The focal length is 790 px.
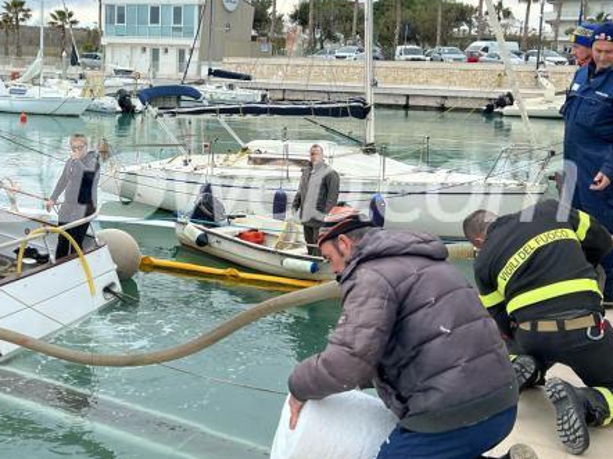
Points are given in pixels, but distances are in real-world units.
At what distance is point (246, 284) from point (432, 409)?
872 cm

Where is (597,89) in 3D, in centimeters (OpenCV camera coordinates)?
(228, -112, 654)

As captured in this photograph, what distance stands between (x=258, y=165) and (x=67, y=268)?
9.43 m

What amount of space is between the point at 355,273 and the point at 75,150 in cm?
770

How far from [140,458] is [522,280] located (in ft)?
10.8

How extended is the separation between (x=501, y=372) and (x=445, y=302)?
36cm

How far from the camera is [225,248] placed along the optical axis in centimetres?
1275

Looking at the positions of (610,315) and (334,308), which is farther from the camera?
(334,308)

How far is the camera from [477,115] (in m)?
48.8

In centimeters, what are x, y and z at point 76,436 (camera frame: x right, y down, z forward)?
(-187, 168, 640)

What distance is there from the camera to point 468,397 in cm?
337

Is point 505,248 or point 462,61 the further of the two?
point 462,61

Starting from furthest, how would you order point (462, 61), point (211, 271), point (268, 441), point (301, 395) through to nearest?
point (462, 61), point (211, 271), point (268, 441), point (301, 395)

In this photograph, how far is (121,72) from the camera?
5325 centimetres

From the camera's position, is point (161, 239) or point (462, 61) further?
point (462, 61)

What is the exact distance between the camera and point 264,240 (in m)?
12.8

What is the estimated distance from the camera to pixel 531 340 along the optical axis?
15.0 ft

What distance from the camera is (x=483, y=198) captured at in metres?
15.2

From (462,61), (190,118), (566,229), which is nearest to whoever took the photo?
(566,229)

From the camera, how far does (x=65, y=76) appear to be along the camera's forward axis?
48.8m

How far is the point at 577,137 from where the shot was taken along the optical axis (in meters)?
6.74

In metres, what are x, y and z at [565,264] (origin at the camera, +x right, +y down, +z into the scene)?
(1.35, 0.17, 4.42)

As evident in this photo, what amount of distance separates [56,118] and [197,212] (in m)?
28.2
